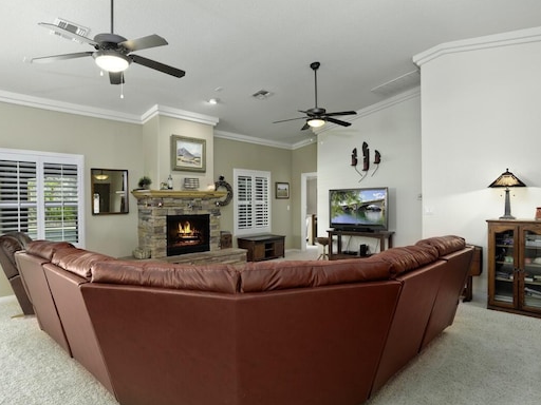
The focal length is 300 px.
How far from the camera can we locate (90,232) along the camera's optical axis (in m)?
4.88

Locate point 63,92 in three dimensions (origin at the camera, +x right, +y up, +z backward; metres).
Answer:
(-2.98, 1.59, -4.28)

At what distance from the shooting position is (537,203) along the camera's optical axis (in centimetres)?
347

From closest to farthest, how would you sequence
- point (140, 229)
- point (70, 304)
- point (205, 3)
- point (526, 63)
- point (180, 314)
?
point (180, 314), point (70, 304), point (205, 3), point (526, 63), point (140, 229)

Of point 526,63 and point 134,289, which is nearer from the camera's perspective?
point 134,289

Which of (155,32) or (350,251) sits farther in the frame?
(350,251)

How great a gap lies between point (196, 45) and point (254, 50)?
0.66 meters

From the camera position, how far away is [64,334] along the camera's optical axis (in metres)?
2.23

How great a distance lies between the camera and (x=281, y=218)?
795 cm

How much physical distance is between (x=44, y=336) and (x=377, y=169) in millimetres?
5525

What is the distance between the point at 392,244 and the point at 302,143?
11.8 ft

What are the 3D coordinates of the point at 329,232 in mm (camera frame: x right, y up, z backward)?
(1172, -615, -6104)

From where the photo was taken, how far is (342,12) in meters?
2.95

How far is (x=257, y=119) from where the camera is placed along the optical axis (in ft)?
19.9

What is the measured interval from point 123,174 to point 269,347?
189 inches

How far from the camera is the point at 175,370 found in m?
1.49

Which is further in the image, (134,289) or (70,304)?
(70,304)

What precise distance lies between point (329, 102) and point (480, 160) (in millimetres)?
2508

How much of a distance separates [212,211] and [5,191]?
3.14m

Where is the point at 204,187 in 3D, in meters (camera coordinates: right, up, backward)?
(-1.28, 0.29, -5.77)

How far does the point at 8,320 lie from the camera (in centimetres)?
329

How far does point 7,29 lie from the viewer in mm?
2831

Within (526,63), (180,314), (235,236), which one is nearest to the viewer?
(180,314)
